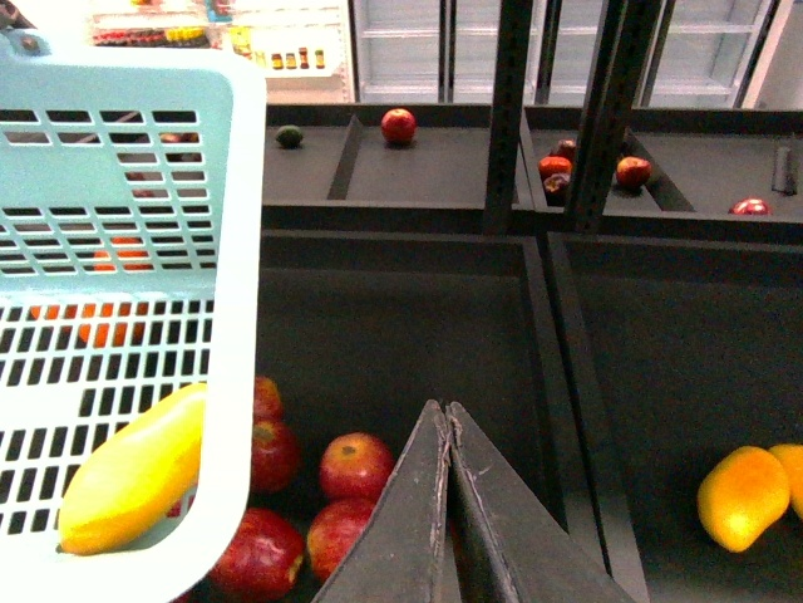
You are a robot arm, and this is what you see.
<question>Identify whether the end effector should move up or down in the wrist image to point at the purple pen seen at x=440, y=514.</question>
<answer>no purple pen in view</answer>
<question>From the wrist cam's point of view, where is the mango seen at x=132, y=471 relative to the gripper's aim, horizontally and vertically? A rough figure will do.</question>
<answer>164 millimeters left; 156 millimeters down</answer>
